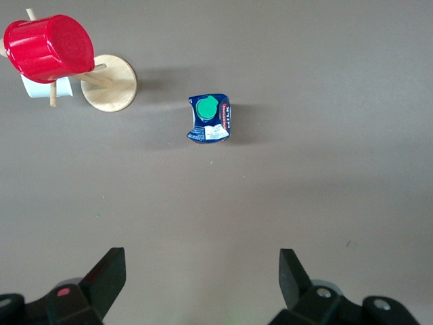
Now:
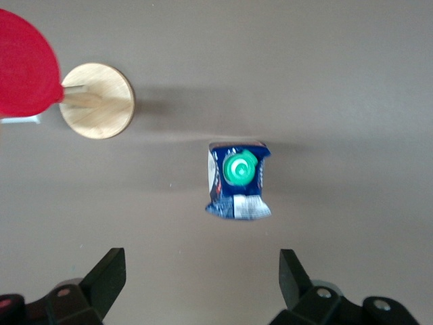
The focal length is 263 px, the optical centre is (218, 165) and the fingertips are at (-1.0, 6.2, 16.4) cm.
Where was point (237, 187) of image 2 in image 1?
[206, 120]
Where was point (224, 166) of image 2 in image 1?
[197, 107]
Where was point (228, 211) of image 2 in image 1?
[201, 136]
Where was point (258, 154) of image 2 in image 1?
[218, 98]
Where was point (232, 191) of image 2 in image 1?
[203, 122]
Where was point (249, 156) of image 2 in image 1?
[213, 99]
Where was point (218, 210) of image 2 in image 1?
[194, 135]
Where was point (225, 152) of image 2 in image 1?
[197, 98]
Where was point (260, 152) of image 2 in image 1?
[220, 97]
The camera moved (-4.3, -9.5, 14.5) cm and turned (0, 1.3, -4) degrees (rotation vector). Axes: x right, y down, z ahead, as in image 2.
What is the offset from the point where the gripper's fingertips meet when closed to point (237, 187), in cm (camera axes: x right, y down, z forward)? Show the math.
In image 1: (206, 120)
Lens distortion: small
Corrected for the turn = (206, 120) rotated by (0, -1.3, 4) degrees = (203, 119)
Shift in y = 119 - 187 = -68 px
Pixels from centre = 119 - 165 = -46 px
Depth = (focal length * move down - pixels from centre * move ahead) / shift = (263 * (-9.5) - (-46) * 14.5) / (-68) = (-2498.5 - (-667)) / (-68) = -1831.5 / (-68) = 26.9 cm
Right of the camera = (x - centre x) * depth / focal length = (237 - 218) * 26.9 / 263 = 1.9 cm
Down from the camera = (y - centre y) * depth / focal length = (187 - 165) * 26.9 / 263 = 2.3 cm
Offset = (right, down, depth) - fingertips = (1.9, 2.3, 26.9) - (-1.0, 6.2, 16.4) = (2.9, -3.9, 10.5) cm
Between the fingers? no
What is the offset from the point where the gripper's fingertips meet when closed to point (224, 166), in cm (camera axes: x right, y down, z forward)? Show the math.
In image 1: (197, 107)
Lens distortion: small
Corrected for the turn = (197, 107) rotated by (0, -1.3, 4) degrees = (195, 105)
Shift in y = 105 - 166 = -61 px
Pixels from centre = 105 - 165 = -60 px
Depth = (focal length * move down - pixels from centre * move ahead) / shift = (263 * (-9.5) - (-60) * 14.5) / (-61) = (-2498.5 - (-870)) / (-61) = -1628.5 / (-61) = 26.7 cm
Right of the camera = (x - centre x) * depth / focal length = (224 - 218) * 26.7 / 263 = 0.6 cm
Down from the camera = (y - centre y) * depth / focal length = (166 - 165) * 26.7 / 263 = 0.1 cm
Offset = (right, down, depth) - fingertips = (0.6, 0.1, 26.7) - (-1.0, 6.2, 16.4) = (1.6, -6.1, 10.3) cm
Between the fingers? no
